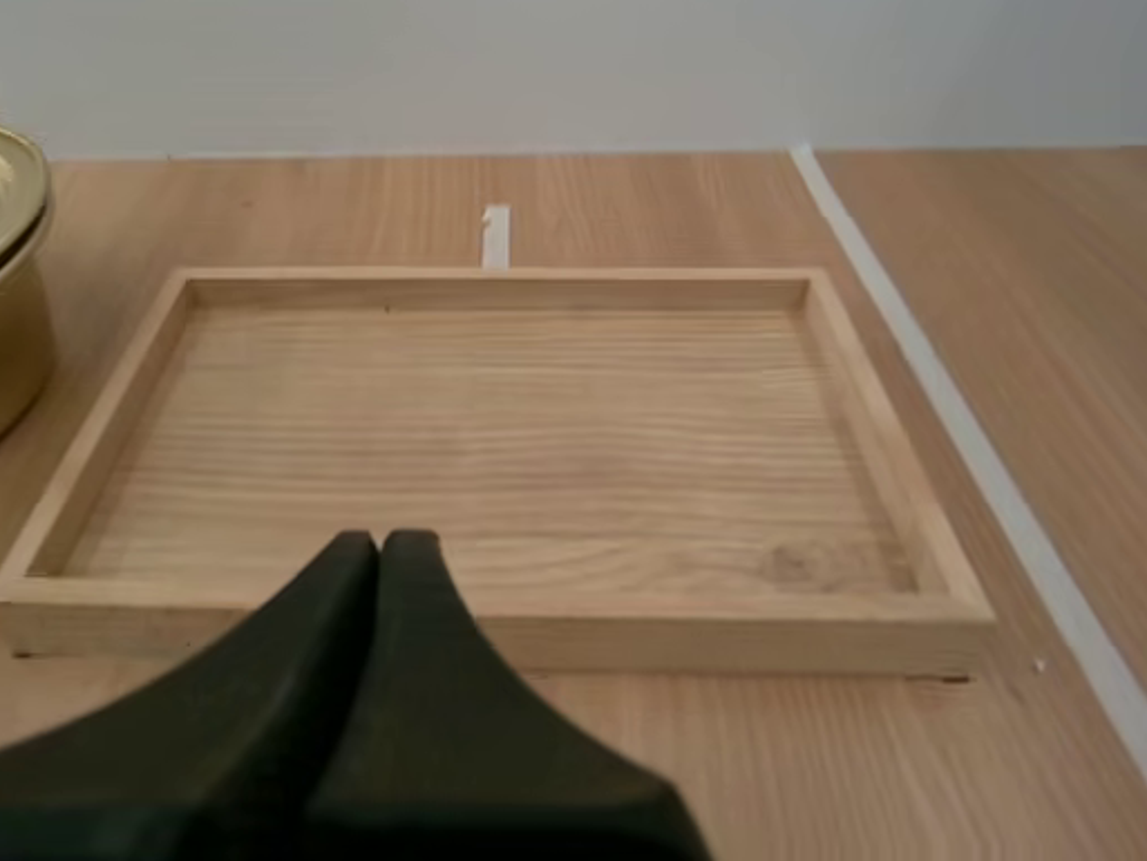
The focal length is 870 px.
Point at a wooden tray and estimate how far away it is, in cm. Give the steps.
Pixel: (662, 470)
Endpoints: (63, 460), (921, 473)
Span in the image = sqrt((921 - 63)^2 + (473 - 460)^2) = 858 px
Actual span ≈ 26.0 cm
Distance from the camera = focal length * actual span / span in the image = 870 * 26.0 / 858 = 26.4 cm
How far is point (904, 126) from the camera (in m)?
0.462
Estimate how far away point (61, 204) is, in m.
0.448
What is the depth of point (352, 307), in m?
0.352
